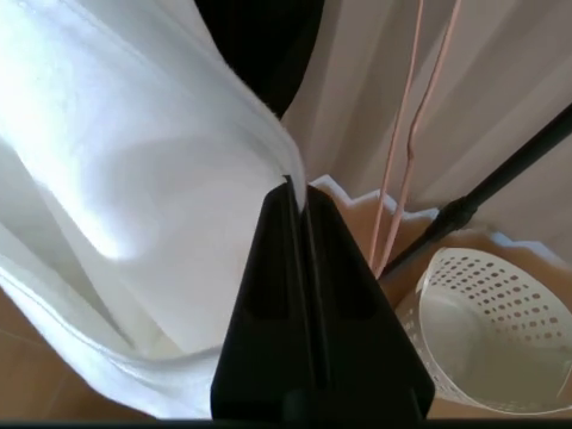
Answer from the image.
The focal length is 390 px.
> Does the camera see the spot at (518, 235) from a shorter distance than the spot at (422, 117)?
No.
> From where the camera is, is the spot at (378, 57) the more distant one compared to the spot at (503, 368)?
No.
> Give me the depth of the spot at (532, 342). Roughly is fine. Tell me briefly.
Somewhere near 112 centimeters.
> I want to know how far the spot at (485, 293) is from the camera. Roughly is fine. Tell me briefly.
About 121 centimeters.
